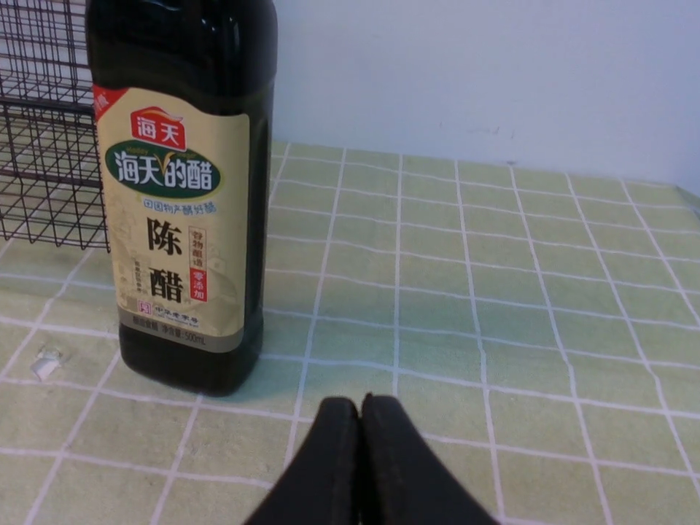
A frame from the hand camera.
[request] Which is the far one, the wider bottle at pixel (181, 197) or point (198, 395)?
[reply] Point (198, 395).
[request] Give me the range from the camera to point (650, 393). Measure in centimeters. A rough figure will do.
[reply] ~37 cm.
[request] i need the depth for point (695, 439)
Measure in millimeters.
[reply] ~350 mm.
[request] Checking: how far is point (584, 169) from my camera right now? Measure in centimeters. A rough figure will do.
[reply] ~60 cm.
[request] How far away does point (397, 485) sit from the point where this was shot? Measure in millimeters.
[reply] ~84 mm.
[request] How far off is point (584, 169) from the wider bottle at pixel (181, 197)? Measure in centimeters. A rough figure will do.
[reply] ~43 cm.
